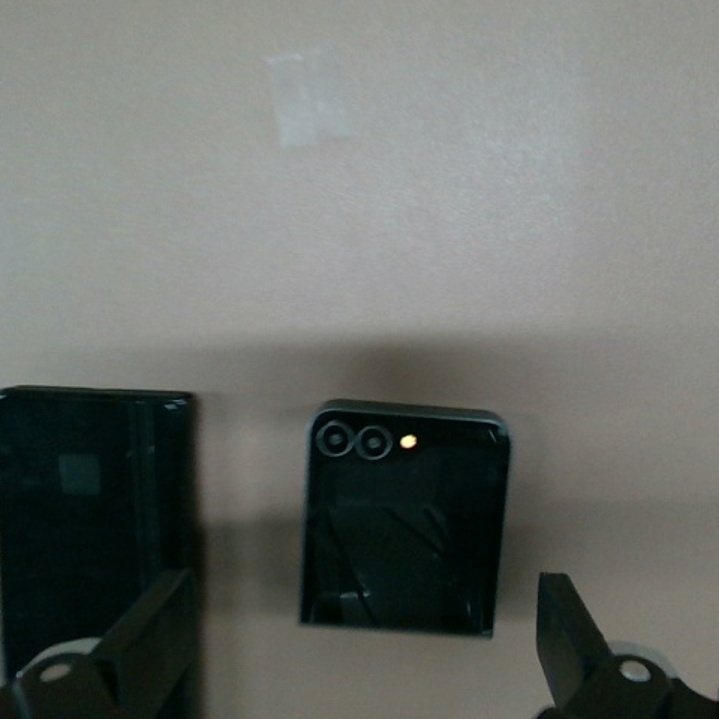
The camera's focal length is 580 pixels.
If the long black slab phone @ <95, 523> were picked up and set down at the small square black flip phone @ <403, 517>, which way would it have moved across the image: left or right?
right
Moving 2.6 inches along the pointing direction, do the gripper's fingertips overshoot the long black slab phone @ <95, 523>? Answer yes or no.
yes
